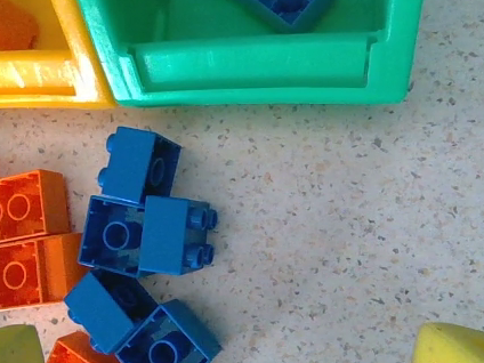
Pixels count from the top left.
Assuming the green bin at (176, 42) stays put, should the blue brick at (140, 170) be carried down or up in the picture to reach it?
up
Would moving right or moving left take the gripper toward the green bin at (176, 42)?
left
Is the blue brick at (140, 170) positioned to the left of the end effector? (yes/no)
yes
